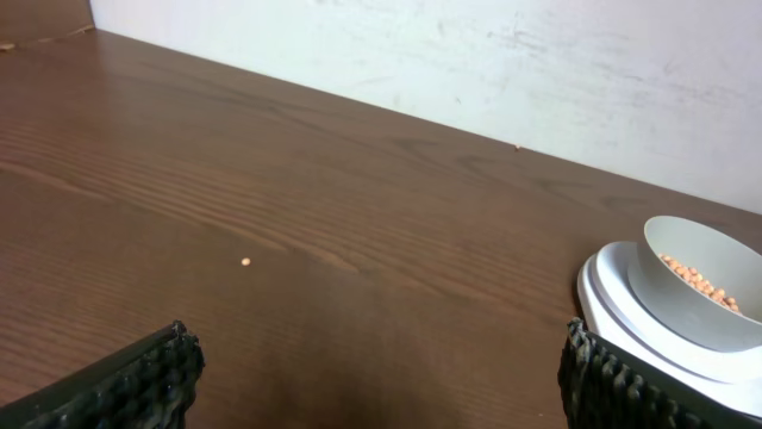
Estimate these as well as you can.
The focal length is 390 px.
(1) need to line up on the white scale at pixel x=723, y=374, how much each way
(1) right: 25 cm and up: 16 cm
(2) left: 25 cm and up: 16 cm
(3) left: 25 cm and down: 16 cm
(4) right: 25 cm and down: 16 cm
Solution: 4
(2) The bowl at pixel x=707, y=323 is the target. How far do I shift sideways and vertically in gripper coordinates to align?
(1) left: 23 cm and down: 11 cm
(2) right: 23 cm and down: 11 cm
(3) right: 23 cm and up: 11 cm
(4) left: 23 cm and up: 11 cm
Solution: 2
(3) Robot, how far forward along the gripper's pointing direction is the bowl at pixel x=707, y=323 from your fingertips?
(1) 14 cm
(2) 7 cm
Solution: 1
